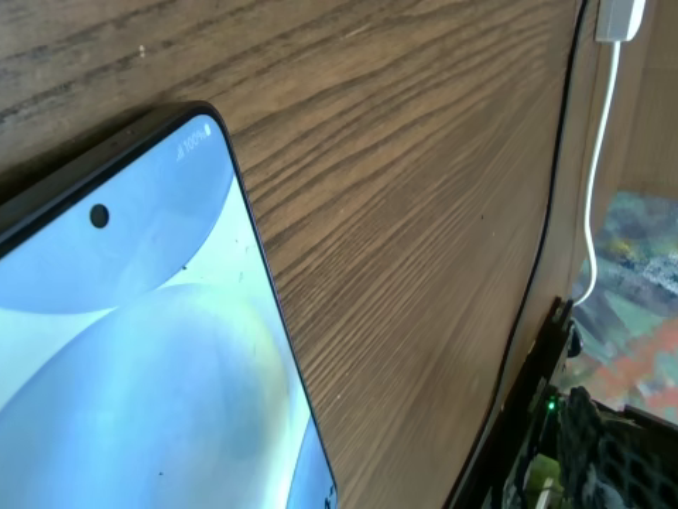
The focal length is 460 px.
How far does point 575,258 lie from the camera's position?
55.9cm

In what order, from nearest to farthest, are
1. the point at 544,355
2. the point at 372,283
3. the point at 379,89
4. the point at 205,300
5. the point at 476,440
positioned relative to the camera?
the point at 205,300 < the point at 379,89 < the point at 372,283 < the point at 476,440 < the point at 544,355

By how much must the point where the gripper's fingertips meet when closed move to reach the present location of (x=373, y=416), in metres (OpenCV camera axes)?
(0.014, 0.037, 0.106)

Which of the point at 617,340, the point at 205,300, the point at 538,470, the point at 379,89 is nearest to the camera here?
the point at 205,300

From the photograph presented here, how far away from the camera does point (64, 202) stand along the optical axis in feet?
0.223

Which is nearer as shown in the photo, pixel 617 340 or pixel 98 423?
pixel 98 423

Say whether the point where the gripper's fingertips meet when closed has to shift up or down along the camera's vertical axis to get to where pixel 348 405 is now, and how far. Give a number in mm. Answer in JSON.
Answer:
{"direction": "down", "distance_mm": 25}

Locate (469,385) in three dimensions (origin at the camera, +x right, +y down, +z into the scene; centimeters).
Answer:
(9.1, 9.1, 31.7)

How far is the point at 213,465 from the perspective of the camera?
10.9 centimetres

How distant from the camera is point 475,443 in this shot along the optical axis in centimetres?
37.4

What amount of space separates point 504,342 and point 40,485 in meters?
0.356

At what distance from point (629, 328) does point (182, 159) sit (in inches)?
44.01

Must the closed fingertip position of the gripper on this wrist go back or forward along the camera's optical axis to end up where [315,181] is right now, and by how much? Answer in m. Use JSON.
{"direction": "forward", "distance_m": 0.037}

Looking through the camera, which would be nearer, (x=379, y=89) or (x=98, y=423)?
(x=98, y=423)

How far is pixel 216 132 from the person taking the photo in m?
0.089

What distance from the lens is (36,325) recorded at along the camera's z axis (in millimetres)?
68

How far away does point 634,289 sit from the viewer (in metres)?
0.915

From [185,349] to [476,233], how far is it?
193 mm

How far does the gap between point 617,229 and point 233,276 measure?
950 millimetres

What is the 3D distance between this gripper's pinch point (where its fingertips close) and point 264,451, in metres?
0.043

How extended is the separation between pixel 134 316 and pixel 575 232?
21.00 inches

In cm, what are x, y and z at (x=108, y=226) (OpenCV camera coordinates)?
(-3.7, -0.4, 7.4)

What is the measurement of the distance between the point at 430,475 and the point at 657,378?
0.967 m

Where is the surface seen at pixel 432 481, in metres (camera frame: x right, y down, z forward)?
(0.062, 0.150, 0.302)

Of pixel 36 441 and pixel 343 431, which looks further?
pixel 343 431

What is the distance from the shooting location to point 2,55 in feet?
0.224

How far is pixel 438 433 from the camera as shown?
285 millimetres
